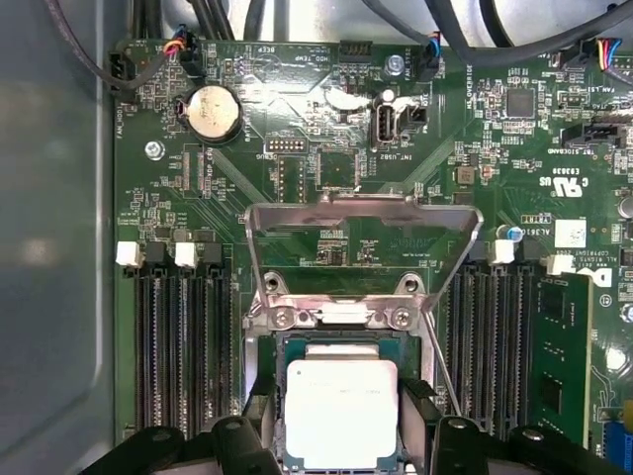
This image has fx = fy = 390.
the green motherboard located at column 327, row 168 camera range: 6.2 inches
straight-line distance the green motherboard located at column 327, row 168 to the point at column 231, row 62: 2.2 inches
the point at column 403, row 254 depth value: 6.3 inches
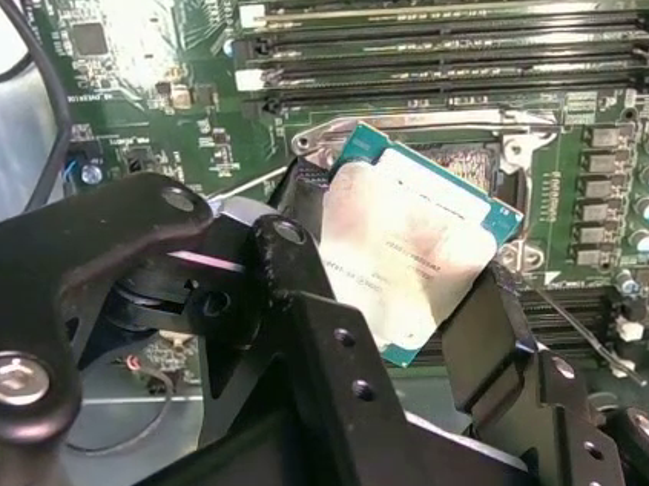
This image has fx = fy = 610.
the point at column 585, row 414 camera range: 4.3 inches
straight-line distance the cpu located at column 410, row 256 to the point at column 141, row 46: 5.7 inches
the cpu located at column 410, row 256 depth value: 5.8 inches
